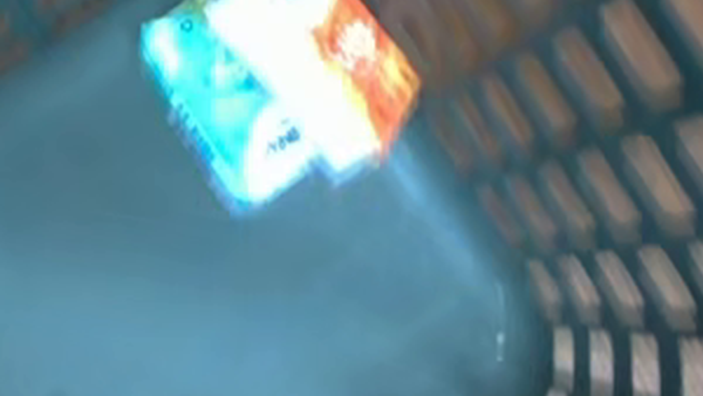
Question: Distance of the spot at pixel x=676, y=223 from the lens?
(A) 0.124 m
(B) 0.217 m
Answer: B

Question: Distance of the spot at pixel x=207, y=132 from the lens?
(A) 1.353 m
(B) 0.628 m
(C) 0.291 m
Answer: C

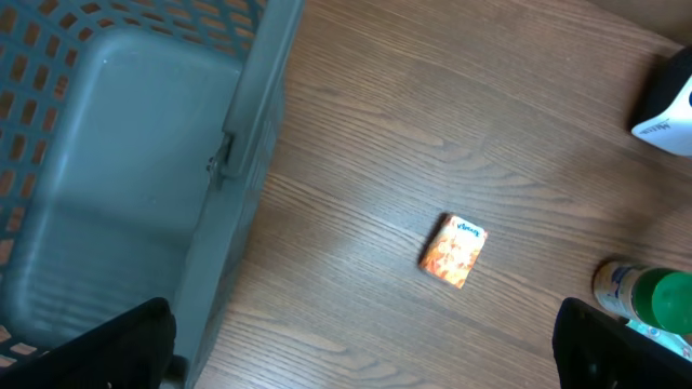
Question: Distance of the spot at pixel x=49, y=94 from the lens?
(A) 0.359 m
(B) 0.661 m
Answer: A

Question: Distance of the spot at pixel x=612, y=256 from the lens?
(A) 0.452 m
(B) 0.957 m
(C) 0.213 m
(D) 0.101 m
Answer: A

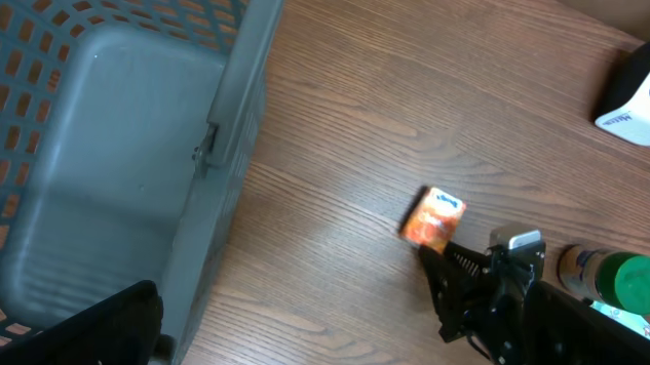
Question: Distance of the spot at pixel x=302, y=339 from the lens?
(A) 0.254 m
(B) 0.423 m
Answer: B

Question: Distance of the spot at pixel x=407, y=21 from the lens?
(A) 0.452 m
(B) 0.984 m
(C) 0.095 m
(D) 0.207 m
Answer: A

